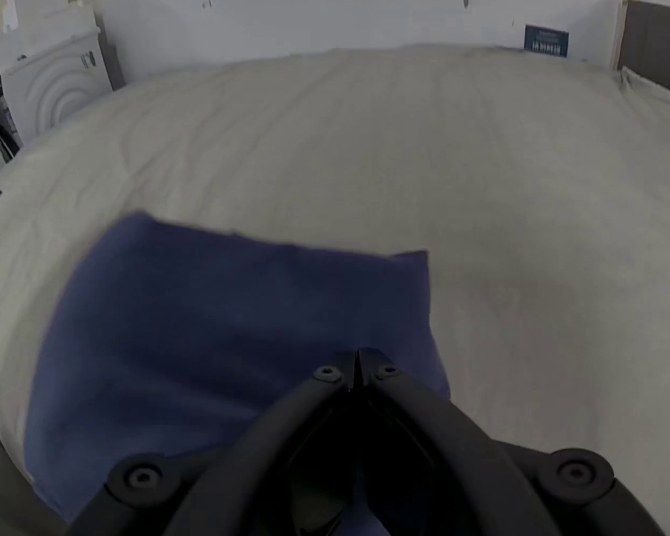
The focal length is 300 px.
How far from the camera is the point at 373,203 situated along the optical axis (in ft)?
0.73

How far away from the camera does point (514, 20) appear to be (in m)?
0.64

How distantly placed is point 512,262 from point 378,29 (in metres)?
1.02

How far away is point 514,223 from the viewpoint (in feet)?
0.63

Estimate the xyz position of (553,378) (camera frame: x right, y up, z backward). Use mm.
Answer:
(108, -61, -122)

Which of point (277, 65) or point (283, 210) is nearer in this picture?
point (283, 210)

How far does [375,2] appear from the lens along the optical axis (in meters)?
0.74

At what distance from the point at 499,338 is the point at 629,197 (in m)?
0.22

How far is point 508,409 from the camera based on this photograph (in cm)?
12.0

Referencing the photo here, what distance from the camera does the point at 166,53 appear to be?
102.5 centimetres

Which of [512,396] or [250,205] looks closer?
[512,396]

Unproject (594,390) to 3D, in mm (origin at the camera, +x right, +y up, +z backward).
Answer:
(130, -70, -111)

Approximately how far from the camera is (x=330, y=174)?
254 mm

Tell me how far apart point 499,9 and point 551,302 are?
3.465 feet

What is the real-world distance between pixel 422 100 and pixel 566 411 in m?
0.38

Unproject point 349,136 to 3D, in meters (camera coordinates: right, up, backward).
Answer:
(0.014, 0.137, -0.297)

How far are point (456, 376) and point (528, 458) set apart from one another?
8.4cm

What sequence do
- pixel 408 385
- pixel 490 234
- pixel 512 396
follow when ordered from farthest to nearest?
pixel 490 234 → pixel 512 396 → pixel 408 385

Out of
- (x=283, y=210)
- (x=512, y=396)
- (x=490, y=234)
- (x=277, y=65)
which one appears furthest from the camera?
(x=277, y=65)

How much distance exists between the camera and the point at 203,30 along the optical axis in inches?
36.31

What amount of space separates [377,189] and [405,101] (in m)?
0.21

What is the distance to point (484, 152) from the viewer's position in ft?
0.84

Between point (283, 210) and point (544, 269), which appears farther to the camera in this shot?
point (283, 210)
